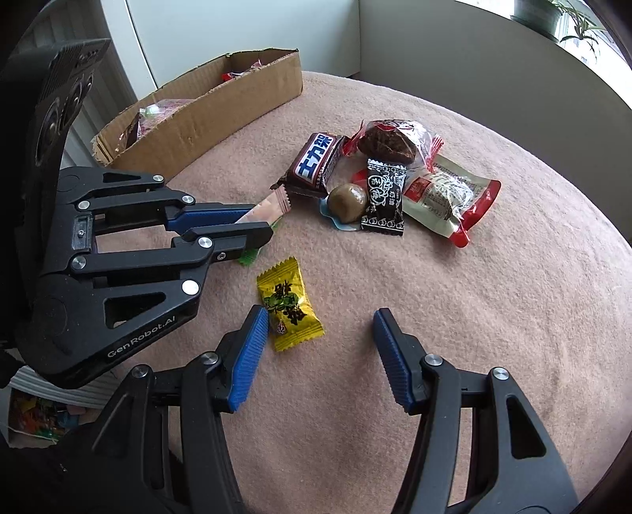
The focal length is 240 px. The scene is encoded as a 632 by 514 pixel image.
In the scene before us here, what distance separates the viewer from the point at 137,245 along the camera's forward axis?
16.1cm

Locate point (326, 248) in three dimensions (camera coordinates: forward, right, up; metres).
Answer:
(0.147, 0.006, 0.001)

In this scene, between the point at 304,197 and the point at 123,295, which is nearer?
the point at 123,295

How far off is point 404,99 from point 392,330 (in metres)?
0.284

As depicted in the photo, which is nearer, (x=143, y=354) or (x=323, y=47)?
(x=143, y=354)

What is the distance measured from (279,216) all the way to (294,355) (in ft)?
0.267

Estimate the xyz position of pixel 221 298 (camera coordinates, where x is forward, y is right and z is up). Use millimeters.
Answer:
(134, -56, -29)

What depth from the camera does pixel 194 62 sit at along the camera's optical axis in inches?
11.10

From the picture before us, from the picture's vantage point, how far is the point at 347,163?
18.8 centimetres

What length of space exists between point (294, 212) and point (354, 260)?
2.11 inches

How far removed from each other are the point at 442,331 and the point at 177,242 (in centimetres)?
14.1

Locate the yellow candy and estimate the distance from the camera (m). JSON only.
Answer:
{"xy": [289, 303], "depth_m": 0.118}

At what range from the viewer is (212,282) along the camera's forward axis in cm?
14.0

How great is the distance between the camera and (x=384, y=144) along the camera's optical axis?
0.165m

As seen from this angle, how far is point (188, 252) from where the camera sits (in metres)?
0.095

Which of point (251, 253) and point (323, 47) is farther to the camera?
point (323, 47)

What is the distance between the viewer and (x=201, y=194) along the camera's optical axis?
0.596 ft

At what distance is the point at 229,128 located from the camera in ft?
0.732
